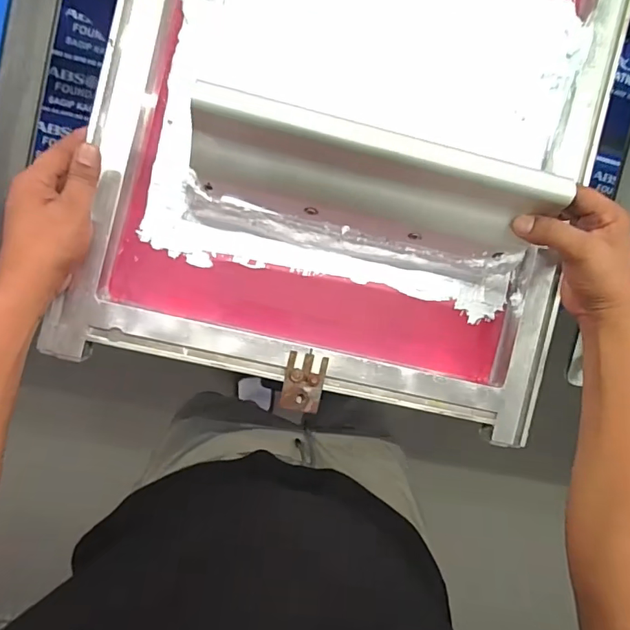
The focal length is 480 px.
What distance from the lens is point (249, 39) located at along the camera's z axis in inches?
18.17

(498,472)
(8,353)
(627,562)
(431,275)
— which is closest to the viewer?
(627,562)

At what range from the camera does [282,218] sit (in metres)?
0.439

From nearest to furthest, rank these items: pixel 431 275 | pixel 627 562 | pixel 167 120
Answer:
1. pixel 627 562
2. pixel 167 120
3. pixel 431 275

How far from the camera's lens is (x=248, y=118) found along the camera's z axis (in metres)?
0.369

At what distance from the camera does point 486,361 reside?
511 mm

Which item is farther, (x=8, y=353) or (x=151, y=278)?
(x=151, y=278)

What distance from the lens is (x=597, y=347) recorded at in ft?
1.287

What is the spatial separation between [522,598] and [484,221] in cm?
38.9

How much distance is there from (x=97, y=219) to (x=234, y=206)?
0.123 m

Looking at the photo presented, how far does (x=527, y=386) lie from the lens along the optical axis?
0.492 meters

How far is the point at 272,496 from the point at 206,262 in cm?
23.1

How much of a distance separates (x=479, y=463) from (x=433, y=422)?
8.1 centimetres

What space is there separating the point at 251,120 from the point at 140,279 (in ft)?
0.616

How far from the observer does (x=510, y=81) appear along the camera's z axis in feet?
1.616

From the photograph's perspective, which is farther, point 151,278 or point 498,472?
point 498,472

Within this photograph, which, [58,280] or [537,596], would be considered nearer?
[58,280]

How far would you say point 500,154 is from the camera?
19.87 inches

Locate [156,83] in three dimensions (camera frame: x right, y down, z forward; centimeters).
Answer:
(-14.5, -21.1, 43.4)

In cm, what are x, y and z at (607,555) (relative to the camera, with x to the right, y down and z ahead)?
(19.9, 16.4, 32.3)

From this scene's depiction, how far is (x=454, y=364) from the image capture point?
1.657 feet

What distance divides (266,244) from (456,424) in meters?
0.346

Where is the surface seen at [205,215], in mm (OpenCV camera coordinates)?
(-102, -93, 441)
